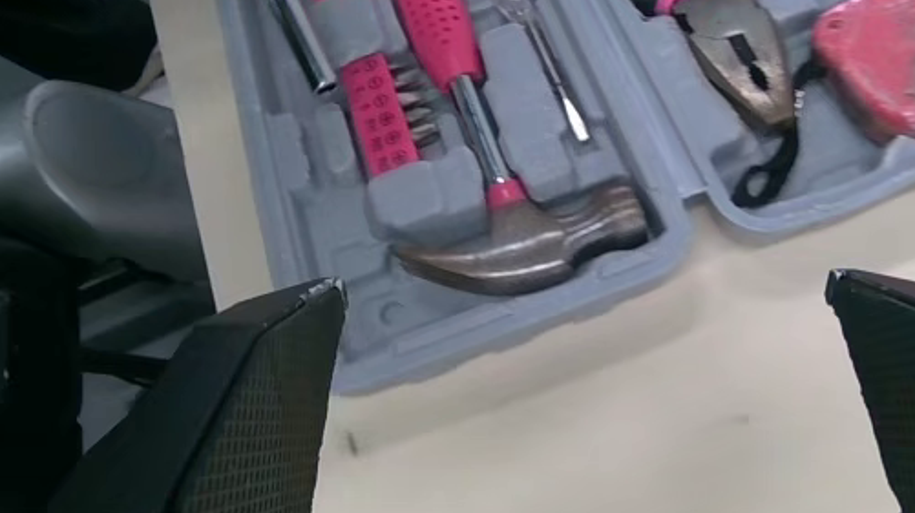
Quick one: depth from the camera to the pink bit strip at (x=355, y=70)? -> 24.4 cm.
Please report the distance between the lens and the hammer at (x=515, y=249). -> 20.9 cm.
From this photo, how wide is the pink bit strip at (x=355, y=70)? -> 1.7 cm.
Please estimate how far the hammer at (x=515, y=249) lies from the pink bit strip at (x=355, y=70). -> 8.8 cm.
